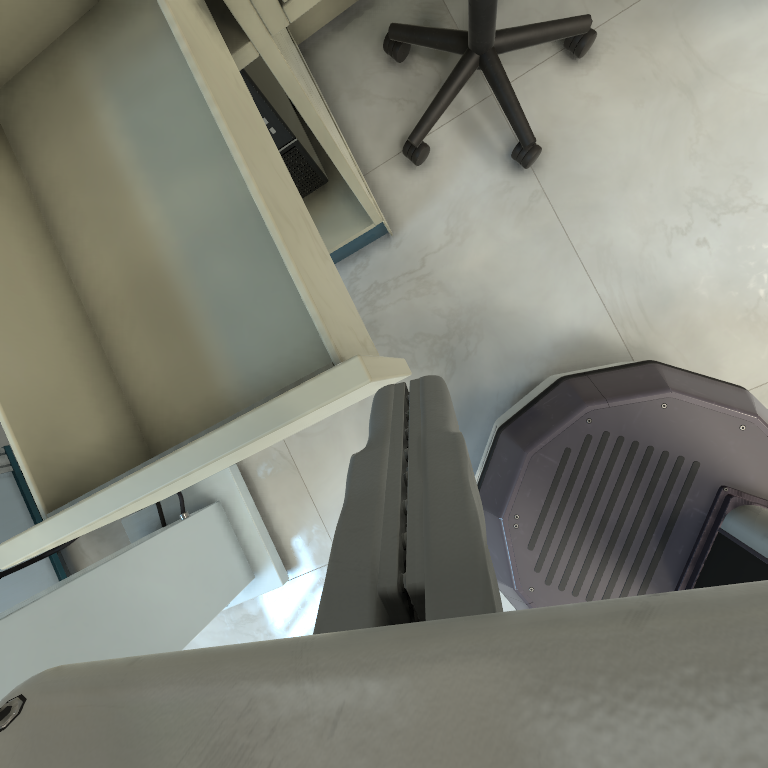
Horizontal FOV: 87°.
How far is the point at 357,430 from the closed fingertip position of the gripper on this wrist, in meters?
0.846

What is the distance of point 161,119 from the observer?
1.182 feet

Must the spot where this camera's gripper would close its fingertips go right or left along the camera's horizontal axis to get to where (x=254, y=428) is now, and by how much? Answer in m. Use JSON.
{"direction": "left", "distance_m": 0.081}

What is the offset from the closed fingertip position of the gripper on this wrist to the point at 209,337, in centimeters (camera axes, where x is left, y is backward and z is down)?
(16.8, -21.5, -4.1)

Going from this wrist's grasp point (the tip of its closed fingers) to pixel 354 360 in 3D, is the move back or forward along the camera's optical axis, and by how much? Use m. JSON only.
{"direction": "forward", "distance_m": 0.057}

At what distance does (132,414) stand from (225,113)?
27.5 centimetres

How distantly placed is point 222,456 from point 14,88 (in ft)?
1.500

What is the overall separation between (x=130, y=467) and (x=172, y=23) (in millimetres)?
323

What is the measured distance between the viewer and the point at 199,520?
915mm

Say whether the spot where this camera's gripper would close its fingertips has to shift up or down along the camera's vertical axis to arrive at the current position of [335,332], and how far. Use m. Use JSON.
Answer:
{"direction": "up", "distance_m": 0.030}

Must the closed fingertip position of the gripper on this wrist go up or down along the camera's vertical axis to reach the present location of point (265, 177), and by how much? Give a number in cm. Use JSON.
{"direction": "up", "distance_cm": 13.2}

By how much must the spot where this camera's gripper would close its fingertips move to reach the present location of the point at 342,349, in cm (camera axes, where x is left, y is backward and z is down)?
(3.6, -9.3, -1.9)

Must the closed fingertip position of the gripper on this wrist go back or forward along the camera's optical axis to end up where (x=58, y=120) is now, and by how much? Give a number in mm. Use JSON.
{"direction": "forward", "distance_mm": 237}

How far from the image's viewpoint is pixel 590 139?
845 mm

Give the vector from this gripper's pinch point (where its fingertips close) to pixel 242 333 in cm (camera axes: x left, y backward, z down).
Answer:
(13.6, -20.8, -4.3)

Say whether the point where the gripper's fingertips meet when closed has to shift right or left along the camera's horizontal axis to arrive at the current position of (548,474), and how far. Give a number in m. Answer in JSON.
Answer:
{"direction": "right", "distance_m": 0.256}

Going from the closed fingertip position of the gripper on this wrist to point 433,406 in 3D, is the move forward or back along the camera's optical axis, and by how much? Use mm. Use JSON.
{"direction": "back", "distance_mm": 40}

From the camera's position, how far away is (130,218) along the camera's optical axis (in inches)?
14.64

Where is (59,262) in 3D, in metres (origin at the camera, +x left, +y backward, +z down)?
(0.310, -0.385, -0.116)

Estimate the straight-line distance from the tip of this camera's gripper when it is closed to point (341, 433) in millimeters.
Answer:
861
